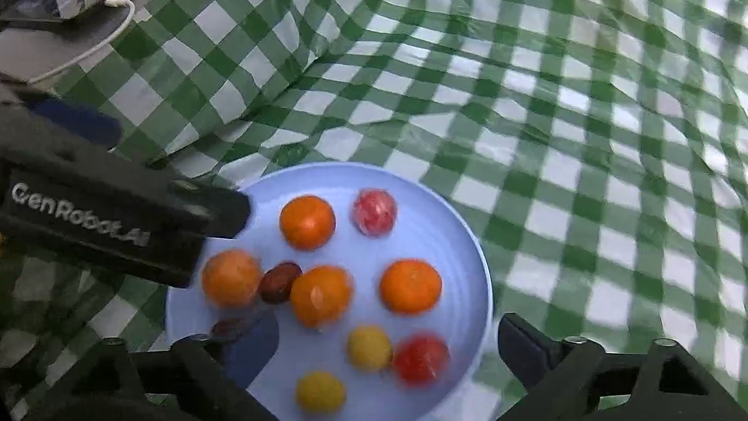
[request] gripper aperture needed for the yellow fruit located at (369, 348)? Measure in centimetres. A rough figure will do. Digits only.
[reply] 3
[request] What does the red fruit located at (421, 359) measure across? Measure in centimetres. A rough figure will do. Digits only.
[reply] 3
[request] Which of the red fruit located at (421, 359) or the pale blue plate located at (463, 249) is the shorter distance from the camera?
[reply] red fruit
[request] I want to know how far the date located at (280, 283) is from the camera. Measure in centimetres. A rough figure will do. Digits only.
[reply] 24
